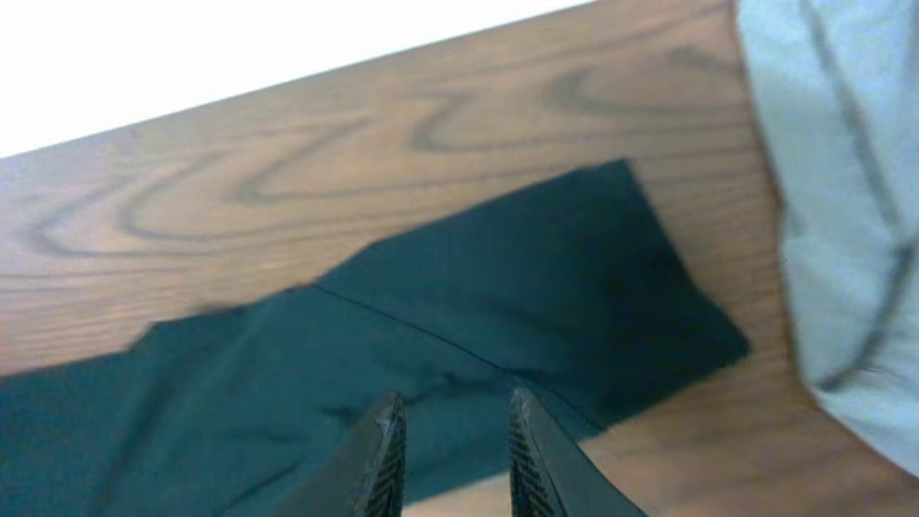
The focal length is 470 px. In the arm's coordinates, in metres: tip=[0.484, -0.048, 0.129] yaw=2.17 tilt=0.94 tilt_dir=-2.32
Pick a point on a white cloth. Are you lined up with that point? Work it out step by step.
White cloth: pixel (830, 49)
Where the gripper would land, going straight down: (540, 465)
Gap right in the picture ~ 0.163 m
Gap up in the picture ~ 0.190 m
Picture right, in the arm's axes = (cos(yaw), sin(yaw)) = (cos(2.17), sin(2.17)) = (-0.564, 0.826)
Picture up, in the arm's axes = (-sin(yaw), cos(yaw)) = (-0.826, -0.564)
Move = gap right * picture right + gap up * picture up = 0.163 * (-0.564, 0.826) + 0.190 * (-0.826, -0.564) = (-0.249, 0.027) m
Target = tip + move = (0.484, -0.048) + (-0.249, 0.027) = (0.235, -0.021) m
Distance to move = sqrt((-0.249)**2 + 0.027**2) = 0.250 m
Lined up (within 0.02 m)? 0.250 >= 0.02, so no
